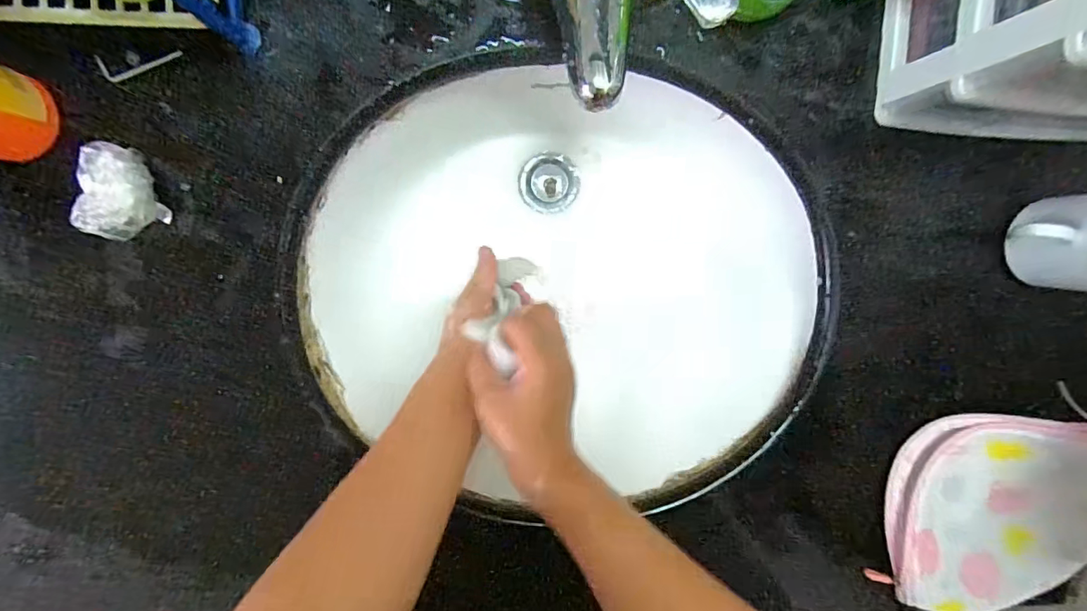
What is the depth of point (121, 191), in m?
0.304
